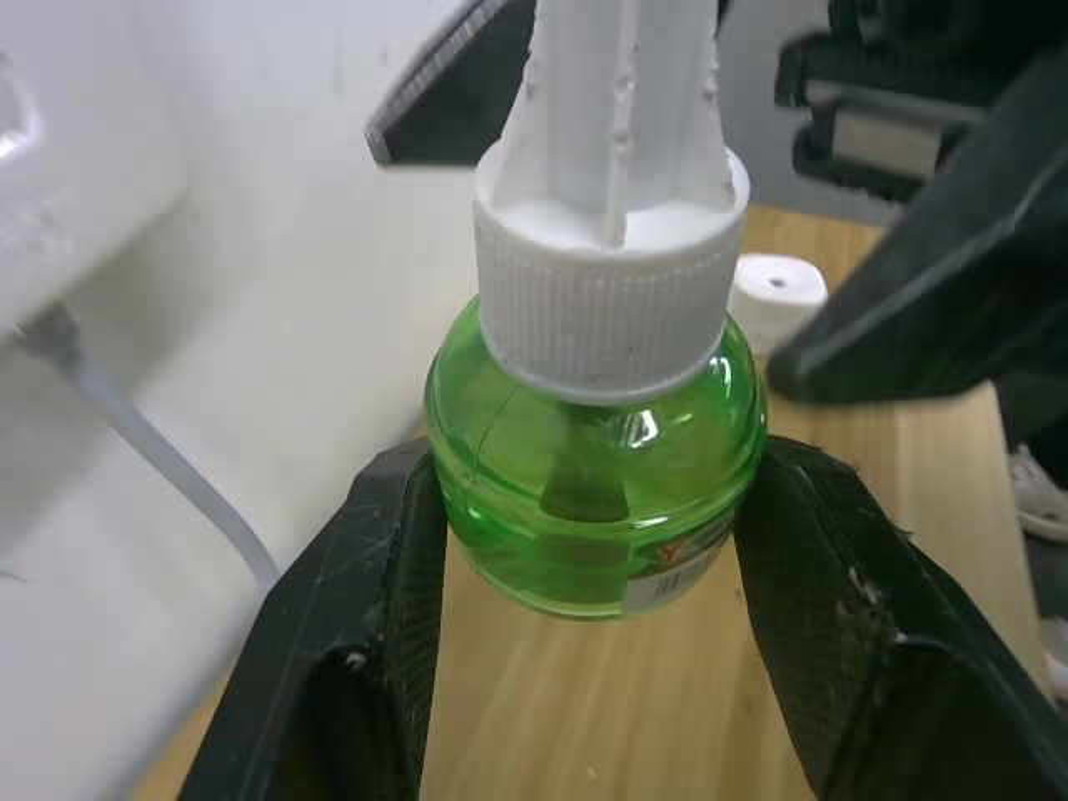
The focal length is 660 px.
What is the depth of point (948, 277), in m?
0.062
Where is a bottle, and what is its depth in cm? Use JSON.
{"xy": [598, 426], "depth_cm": 6.6}
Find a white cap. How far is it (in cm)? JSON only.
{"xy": [613, 192], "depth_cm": 5.4}
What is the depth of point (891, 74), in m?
0.108
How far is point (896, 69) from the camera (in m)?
0.107
